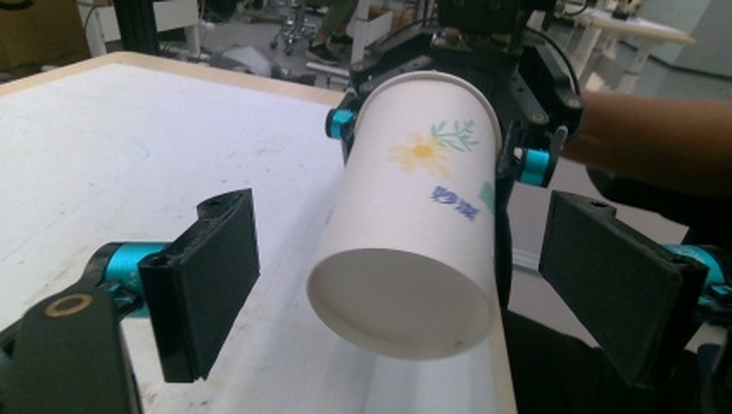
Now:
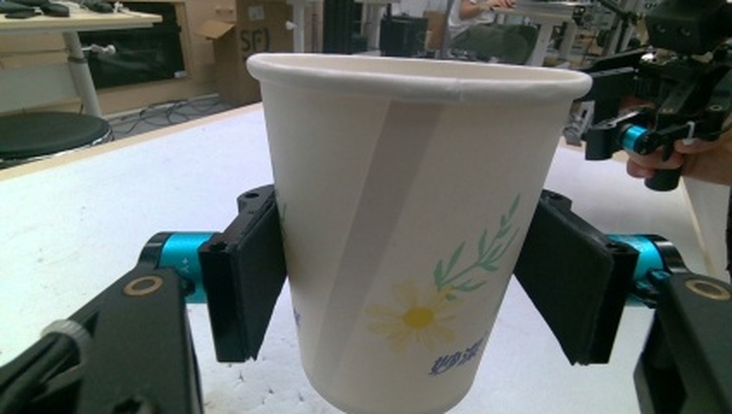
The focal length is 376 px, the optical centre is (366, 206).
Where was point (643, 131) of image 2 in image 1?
hidden
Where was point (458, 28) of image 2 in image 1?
out of view
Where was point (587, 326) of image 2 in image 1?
on the gripper
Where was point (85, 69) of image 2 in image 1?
out of view
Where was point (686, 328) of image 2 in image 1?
on the gripper
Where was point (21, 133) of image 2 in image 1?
out of view
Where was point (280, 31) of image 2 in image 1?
out of view
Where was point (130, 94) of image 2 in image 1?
out of view
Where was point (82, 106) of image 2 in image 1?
out of view
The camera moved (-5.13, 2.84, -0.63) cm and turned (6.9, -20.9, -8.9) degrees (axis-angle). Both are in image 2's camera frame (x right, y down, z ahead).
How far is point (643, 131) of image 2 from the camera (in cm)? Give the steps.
Match in image 1: hidden, so can't triangulate
Depth ~ 22.4 cm
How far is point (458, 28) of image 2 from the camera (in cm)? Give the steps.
Match in image 1: out of view, so can't triangulate
Depth ~ 282.8 cm
